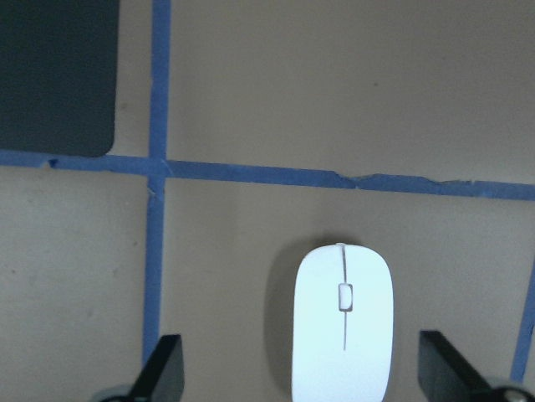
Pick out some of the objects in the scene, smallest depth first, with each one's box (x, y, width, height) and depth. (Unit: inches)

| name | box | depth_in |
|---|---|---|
| black mouse pad | [0, 0, 119, 157] | 8.2 |
| white computer mouse | [292, 244, 101, 158] | 8.5 |

